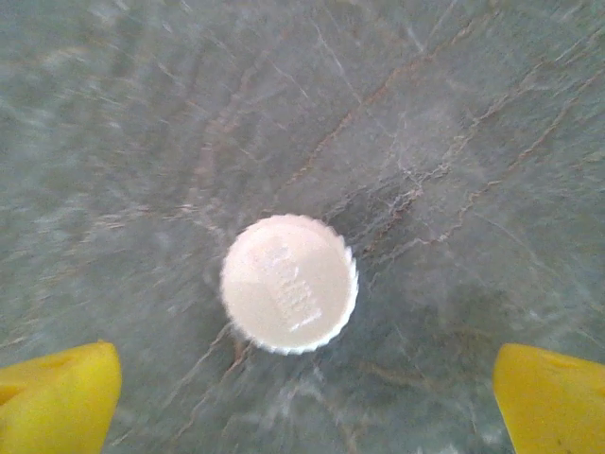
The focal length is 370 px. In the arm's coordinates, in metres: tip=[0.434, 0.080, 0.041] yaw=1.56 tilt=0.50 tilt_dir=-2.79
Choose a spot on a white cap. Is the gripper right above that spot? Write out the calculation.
White cap: at (288, 276)
Spot straight below the gripper: (316, 345)
Offset right in the picture ~ -0.008 m
Offset up in the picture ~ 0.020 m
Picture right, in the arm's axes = (cos(yaw), sin(yaw)) = (cos(1.56), sin(1.56)) = (0.011, 1.000)
Picture up, in the arm's axes = (-sin(yaw), cos(yaw)) = (-1.000, 0.011)
Move = offset right * picture right + offset up * picture up = -0.008 * (0.011, 1.000) + 0.020 * (-1.000, 0.011) = (-0.020, -0.008) m
New position = tip + move = (0.434, 0.080) + (-0.020, -0.008) = (0.414, 0.072) m
Distance to move = sqrt((-0.020)**2 + (-0.008)**2) = 0.022 m
Lined up (within 0.02 m)? 0.022 >= 0.02, so no
